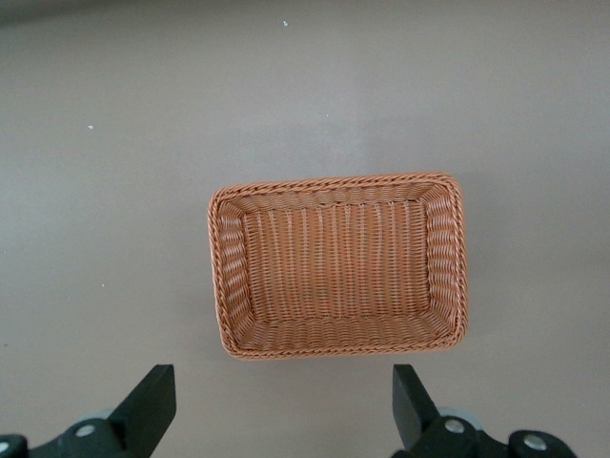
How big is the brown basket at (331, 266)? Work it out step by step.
Real span ≈ 33.4 cm
Edges: (213, 273), (464, 259)
Apparent span = √((464 - 213)² + (273 - 259)²) = 251 px
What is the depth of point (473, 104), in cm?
53.3
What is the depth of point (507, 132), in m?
0.535
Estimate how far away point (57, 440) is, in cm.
10.3
